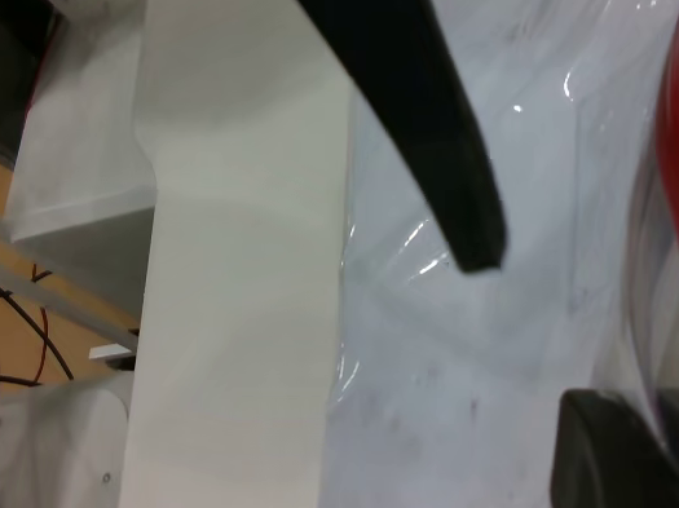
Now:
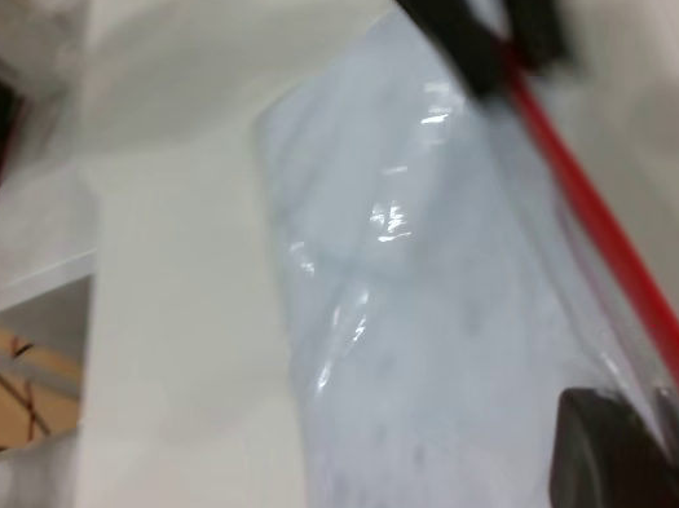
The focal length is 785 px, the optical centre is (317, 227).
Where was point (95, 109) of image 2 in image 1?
[163, 68]
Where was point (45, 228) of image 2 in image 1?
[77, 157]
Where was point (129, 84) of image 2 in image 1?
[205, 46]
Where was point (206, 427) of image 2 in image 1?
[275, 472]
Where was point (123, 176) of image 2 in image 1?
[192, 154]
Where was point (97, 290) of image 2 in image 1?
[156, 283]
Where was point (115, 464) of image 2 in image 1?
[167, 494]
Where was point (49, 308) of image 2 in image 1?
[75, 241]
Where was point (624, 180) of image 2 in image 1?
out of view
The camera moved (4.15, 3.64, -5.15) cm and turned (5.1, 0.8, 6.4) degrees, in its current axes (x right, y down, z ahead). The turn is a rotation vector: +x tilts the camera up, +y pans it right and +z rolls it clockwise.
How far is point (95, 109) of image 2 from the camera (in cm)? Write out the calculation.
Match in image 1: (163, 68)
Lens distortion: small
With the camera's turn undone = (163, 68) rotated by (-5.1, -0.8, -6.4) degrees = (141, 158)
Shift in y = 158 - 109 = 49 px
Pixels from centre = 158 - 227 = -69 px
Depth = (focal length · move down - pixels from centre · move ahead) / shift = (785 · 3.64 - (-69) · (-5.15)) / 49 = (2857.4 - 355.35) / 49 = 2502.05 / 49 = 51.1 cm
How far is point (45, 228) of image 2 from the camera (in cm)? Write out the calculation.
Match in image 1: (77, 157)
Lens distortion: small
With the camera's turn undone = (77, 157) rotated by (-5.1, -0.8, -6.4) degrees = (63, 255)
Shift in y = 255 - 228 = 27 px
Pixels from centre = 255 - 227 = 28 px
Depth = (focal length · move down - pixels from centre · move ahead) / shift = (785 · 3.64 - 28 · (-5.15)) / 27 = (2857.4 - (-144.2)) / 27 = 3001.6 / 27 = 111.2 cm
